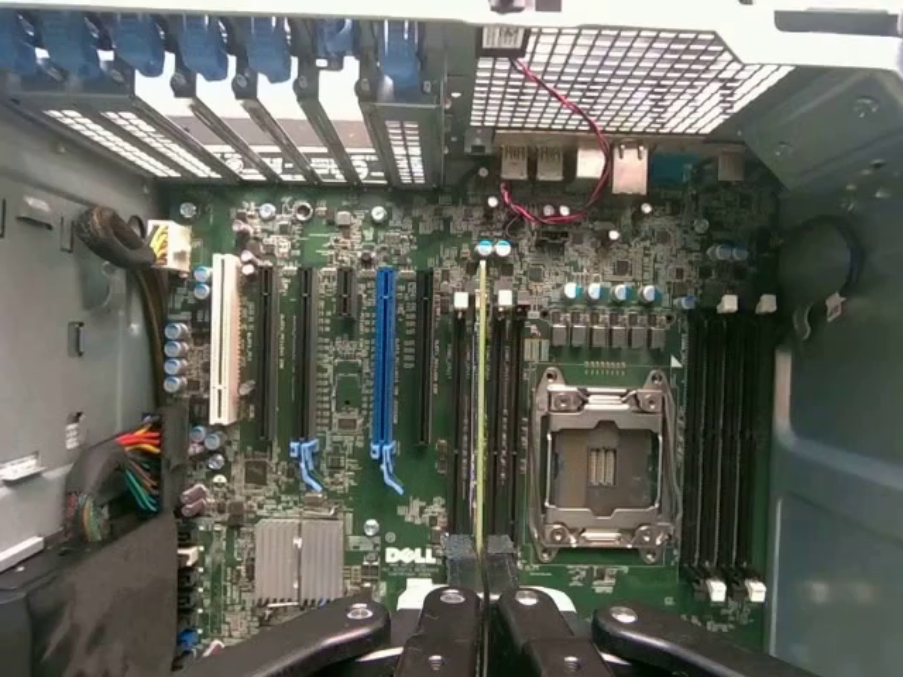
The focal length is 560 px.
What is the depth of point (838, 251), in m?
0.25
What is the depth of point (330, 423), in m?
0.29
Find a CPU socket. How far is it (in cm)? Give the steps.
Location: (603, 487)
Endpoints: (603, 547), (605, 386)
Apparent span = √((605 - 603)² + (547 - 386)²) = 161 px
Actual span ≈ 8.4 cm
Distance from the camera = focal length × actual span / apparent span = 560 × 8.4 / 161 = 29.2 cm
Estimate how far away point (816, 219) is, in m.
0.26
